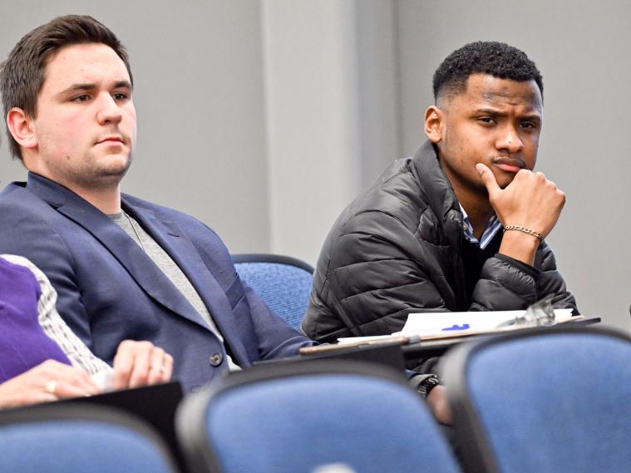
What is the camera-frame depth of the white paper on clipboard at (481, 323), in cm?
548.6
